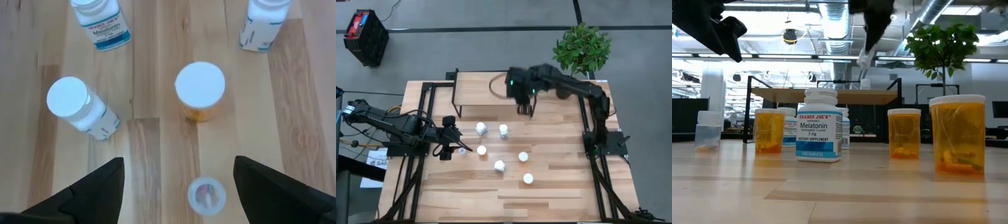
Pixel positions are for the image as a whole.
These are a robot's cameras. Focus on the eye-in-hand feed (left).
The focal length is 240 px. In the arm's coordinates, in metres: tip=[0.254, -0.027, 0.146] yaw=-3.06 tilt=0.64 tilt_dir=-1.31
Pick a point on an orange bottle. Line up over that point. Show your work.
Orange bottle: at (199, 88)
Where the gripper would land: (186, 184)
Gap right in the picture ≈ 0.017 m
Gap up in the picture ≈ 0.081 m
Picture right, in the arm's axes = (cos(yaw), sin(yaw)) = (cos(-3.06), sin(-3.06)) = (-0.997, -0.082)
Picture up, in the arm's axes = (-sin(yaw), cos(yaw)) = (0.082, -0.997)
Move = gap right · picture right + gap up · picture up = 0.017 · (-0.997, -0.082) + 0.081 · (0.082, -0.997) = (-0.010, -0.082) m
Goal = tip + move = (0.254, -0.027) + (-0.010, -0.082) = (0.244, -0.109) m
Length of the move = √((-0.010)² + (-0.082)²) = 0.083 m
Lined up before the move (within 0.02 m)? 0.083 ≥ 0.02, so no
